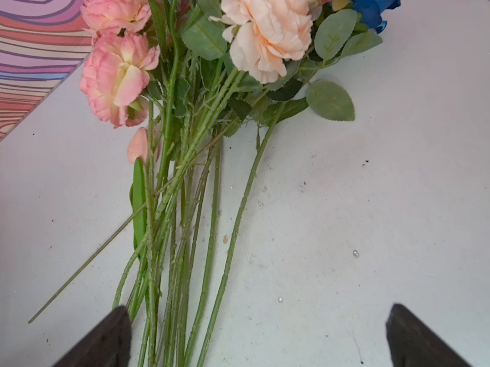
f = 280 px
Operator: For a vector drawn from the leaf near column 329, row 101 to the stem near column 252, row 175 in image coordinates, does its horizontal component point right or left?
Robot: Left
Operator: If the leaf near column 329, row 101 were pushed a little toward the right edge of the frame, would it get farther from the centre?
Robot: Yes
